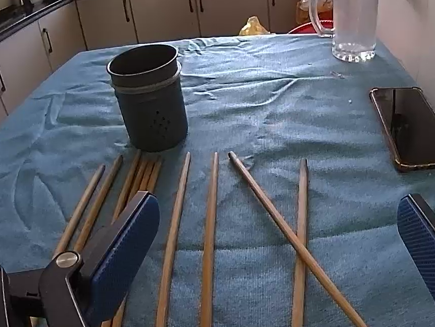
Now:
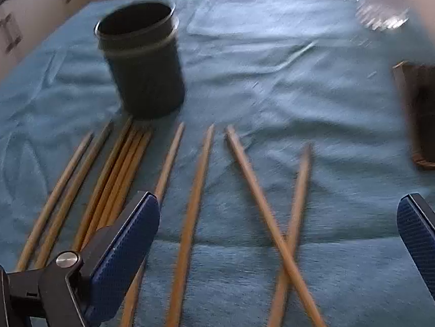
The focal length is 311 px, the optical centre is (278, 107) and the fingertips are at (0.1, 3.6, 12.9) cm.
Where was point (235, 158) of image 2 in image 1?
[241, 177]
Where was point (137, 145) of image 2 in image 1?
[149, 173]
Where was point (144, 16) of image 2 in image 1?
[149, 59]
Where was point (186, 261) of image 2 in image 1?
[210, 264]
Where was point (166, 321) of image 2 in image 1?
[199, 318]
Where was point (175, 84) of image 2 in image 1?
[180, 118]
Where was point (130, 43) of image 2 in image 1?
[141, 81]
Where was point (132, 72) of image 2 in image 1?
[141, 108]
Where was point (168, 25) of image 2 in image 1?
[174, 64]
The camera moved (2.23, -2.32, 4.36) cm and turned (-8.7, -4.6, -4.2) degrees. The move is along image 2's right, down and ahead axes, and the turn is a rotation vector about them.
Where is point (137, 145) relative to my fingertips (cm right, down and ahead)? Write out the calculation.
In image 1: (149, 173)
Lens distortion: large, but it has little effect on this depth
With the camera's turn undone = (149, 173) rotated by (8.7, 4.6, 4.2) degrees = (177, 115)
Shift in x = 177 - 137 = 40 px
Pixels from centre = 177 - 278 = -101 px
Depth = (focal length × move right - pixels from centre × move ahead) / shift = (311 × 2.23 - (-101) × 4.36) / 40 = (693.53 - (-440.36)) / 40 = 1133.89 / 40 = 28.3 cm
Right of the camera ≈ -13.9 cm
Down from the camera ≈ 3.7 cm
From the fingertips = (right, down, depth) - fingertips = (-13.9, 3.7, 28.3) - (0.1, 3.6, 12.9) = (-14.0, 0.1, 15.4) cm
Between the fingers? no
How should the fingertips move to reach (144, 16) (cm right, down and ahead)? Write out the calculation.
In image 1: (149, 59)
Lens distortion: too large to triangulate
Depth ≈ 29.6 cm
Right of the camera ≈ -14.0 cm
Down from the camera ≈ -9.6 cm
From the fingertips = (right, down, depth) - fingertips = (-14.0, -9.6, 29.6) - (0.1, 3.6, 12.9) = (-14.1, -13.2, 16.7) cm
Between the fingers? no
